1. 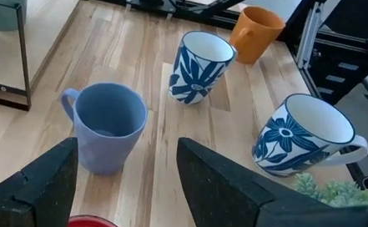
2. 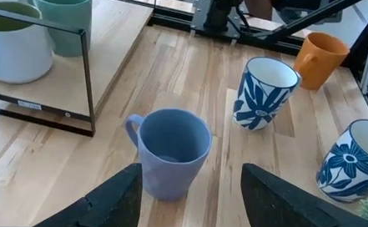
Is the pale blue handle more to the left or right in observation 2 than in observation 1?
right

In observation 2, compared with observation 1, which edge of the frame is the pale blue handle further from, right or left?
left

